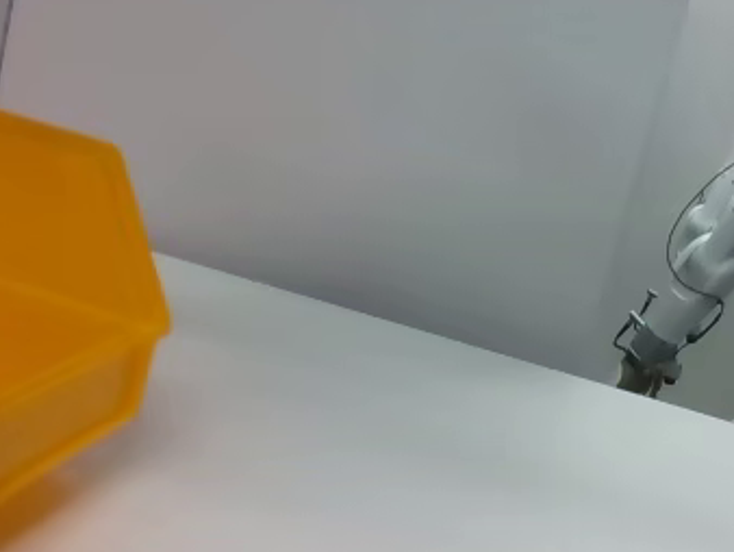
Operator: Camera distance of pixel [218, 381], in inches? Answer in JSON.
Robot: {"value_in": 25}
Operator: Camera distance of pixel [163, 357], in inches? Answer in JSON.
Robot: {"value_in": 25}
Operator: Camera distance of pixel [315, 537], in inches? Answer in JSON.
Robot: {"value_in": 20}
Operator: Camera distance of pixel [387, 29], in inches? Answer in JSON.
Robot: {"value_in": 31}
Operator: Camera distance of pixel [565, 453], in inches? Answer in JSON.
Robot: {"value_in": 25}
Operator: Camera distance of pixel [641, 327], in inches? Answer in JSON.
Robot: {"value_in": 80}
